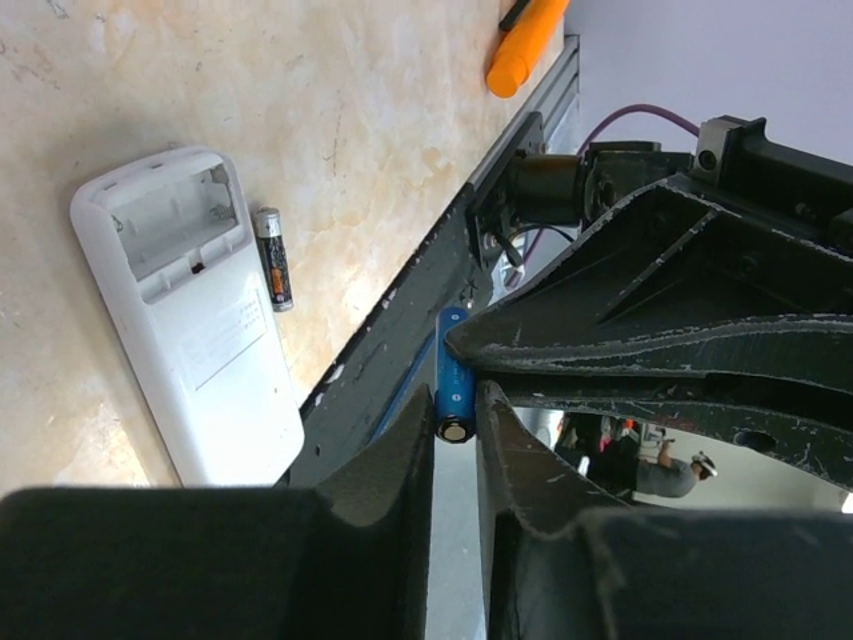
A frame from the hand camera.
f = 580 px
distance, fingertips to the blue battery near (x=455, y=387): 0.5cm
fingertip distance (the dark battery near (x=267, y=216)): 11.9cm
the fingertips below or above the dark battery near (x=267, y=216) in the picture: below
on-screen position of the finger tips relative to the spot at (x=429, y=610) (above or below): above
